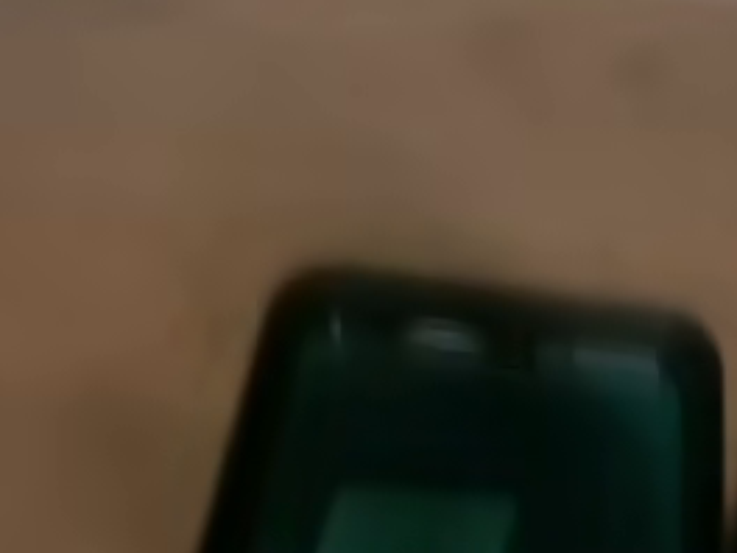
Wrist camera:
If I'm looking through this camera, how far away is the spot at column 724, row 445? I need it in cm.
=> I'd say 37.0 cm.
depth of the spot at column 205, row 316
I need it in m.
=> 0.424 m, roughly.
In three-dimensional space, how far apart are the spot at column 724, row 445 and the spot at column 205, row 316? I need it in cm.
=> It's about 23.7 cm.
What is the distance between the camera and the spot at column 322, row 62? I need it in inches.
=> Depth: 20.4 in.
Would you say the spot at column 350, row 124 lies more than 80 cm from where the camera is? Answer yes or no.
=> No
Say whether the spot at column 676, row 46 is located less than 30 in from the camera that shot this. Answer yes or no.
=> Yes
